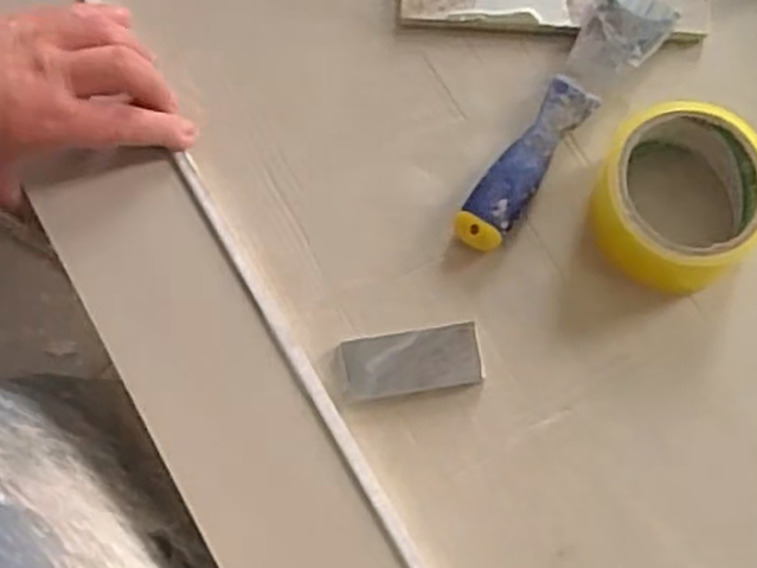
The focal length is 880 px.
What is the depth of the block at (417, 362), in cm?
48.5
